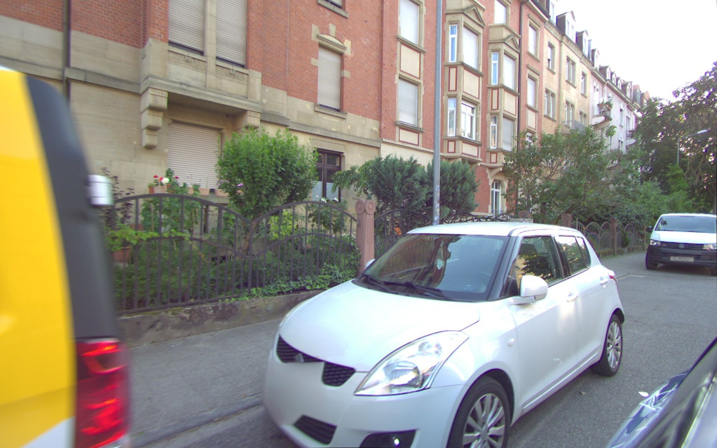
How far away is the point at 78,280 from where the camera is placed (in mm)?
3930

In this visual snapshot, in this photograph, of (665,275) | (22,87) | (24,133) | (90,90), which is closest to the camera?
(90,90)

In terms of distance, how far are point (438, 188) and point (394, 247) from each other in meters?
4.26

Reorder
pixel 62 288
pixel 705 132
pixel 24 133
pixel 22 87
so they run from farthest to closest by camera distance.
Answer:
1. pixel 705 132
2. pixel 24 133
3. pixel 62 288
4. pixel 22 87

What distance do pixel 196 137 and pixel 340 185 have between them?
4.49 meters

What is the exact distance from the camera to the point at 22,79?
39.8 inches

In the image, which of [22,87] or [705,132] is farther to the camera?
[705,132]

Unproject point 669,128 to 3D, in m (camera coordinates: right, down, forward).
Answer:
(26.80, -7.46, 31.51)

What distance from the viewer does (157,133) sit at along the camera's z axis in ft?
30.2

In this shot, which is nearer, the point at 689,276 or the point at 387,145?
the point at 689,276

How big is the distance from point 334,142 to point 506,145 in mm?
12680

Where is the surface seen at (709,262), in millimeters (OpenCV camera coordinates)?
(11080, 1290, 11540)

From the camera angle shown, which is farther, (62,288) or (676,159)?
(676,159)

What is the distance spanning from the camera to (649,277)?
34.4ft

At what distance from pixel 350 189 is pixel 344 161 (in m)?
1.03

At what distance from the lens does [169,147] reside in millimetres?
9857

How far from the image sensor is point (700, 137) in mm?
30824

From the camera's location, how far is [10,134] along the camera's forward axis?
7963 mm

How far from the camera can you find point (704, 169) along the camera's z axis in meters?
30.4

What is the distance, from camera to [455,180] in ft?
26.5

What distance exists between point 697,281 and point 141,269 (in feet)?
42.0

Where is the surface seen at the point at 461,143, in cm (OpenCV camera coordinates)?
(531, -362, 1821)

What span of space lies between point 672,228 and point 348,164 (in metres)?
11.3
